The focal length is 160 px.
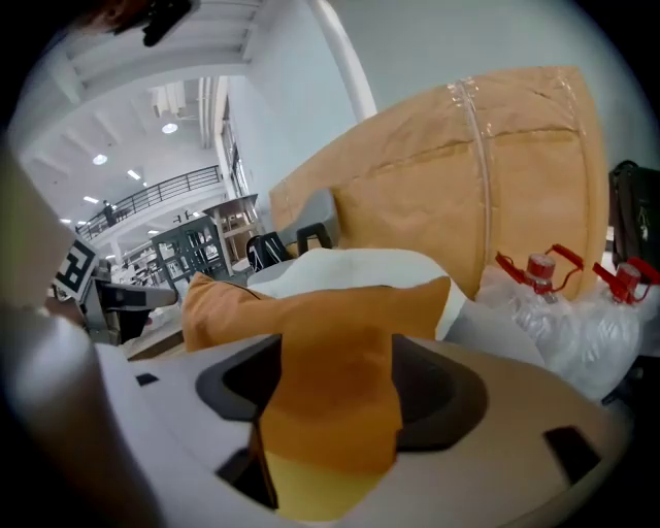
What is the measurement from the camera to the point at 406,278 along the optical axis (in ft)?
0.934

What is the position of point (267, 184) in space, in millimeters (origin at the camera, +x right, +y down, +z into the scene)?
(-721, -886, 1606)

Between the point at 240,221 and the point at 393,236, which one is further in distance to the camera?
the point at 240,221

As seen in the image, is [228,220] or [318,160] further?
[228,220]

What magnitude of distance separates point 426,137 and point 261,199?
6.738 ft

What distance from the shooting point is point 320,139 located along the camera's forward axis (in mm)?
770

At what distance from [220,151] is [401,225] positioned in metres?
7.141

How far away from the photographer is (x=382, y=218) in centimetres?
64.4

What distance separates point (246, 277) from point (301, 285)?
128.7cm

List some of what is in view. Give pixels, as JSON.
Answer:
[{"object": "pillow", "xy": [351, 310]}]

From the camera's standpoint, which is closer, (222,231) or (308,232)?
(308,232)

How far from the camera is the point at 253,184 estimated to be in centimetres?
204.5

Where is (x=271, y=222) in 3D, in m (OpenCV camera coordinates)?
(-0.643, -0.427, 1.614)

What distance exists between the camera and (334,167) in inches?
28.34

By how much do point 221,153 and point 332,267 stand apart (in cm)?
713.6

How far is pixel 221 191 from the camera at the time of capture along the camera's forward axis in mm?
5660

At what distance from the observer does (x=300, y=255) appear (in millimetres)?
533

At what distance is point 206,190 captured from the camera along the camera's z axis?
17.494 feet
